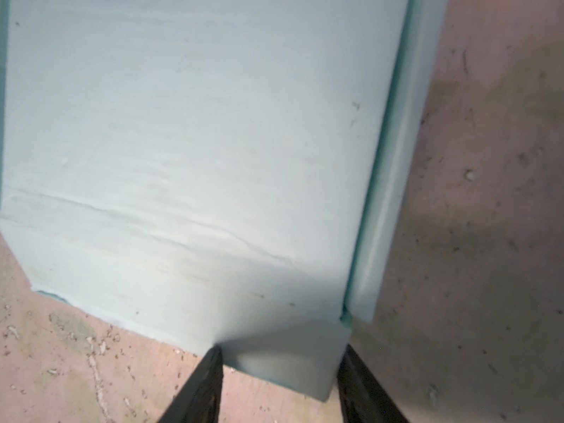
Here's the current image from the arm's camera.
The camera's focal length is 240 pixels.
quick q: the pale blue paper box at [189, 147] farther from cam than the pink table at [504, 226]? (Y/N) N
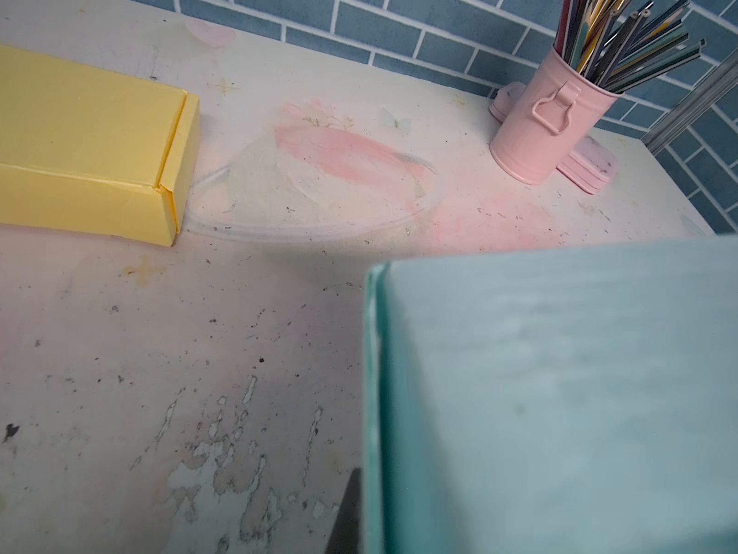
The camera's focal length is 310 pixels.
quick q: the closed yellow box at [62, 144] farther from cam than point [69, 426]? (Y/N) Y
